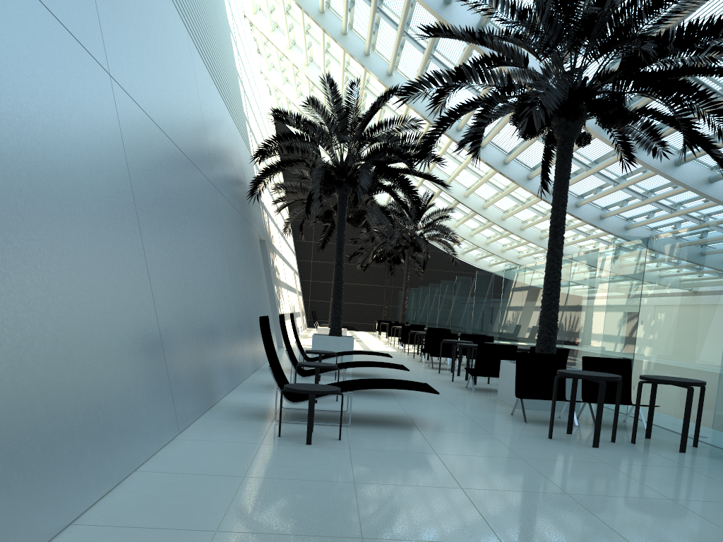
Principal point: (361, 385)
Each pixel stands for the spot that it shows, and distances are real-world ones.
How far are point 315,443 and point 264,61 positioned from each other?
3093 centimetres

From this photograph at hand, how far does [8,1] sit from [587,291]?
31.6 feet

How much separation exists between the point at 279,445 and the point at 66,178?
278cm

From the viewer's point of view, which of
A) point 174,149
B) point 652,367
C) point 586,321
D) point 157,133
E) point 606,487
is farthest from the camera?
point 586,321

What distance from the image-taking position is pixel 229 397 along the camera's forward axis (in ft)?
27.4

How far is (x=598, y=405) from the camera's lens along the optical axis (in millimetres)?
6570

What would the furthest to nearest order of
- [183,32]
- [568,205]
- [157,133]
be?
[568,205] → [183,32] → [157,133]

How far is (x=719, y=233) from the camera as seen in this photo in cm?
734

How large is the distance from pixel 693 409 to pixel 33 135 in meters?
7.48

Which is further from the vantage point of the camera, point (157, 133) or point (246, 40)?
point (246, 40)

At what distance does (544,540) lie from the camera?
3.69m

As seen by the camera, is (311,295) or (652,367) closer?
(652,367)

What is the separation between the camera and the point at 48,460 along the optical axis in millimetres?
3276

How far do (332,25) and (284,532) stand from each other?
2053 cm

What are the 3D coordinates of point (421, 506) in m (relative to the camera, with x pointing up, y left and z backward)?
(-0.82, -0.40, -4.17)

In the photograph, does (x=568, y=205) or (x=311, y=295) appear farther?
(x=311, y=295)

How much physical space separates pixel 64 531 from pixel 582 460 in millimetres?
4574

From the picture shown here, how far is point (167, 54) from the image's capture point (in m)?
8.18

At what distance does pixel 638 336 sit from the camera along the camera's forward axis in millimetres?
9110

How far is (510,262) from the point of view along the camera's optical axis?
36.3m

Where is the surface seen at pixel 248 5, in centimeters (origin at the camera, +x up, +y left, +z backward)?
(1559, 463, -2528)

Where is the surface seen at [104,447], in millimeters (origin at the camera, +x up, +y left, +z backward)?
(-410, 1690, -4053)

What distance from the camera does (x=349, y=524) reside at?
3.73 metres
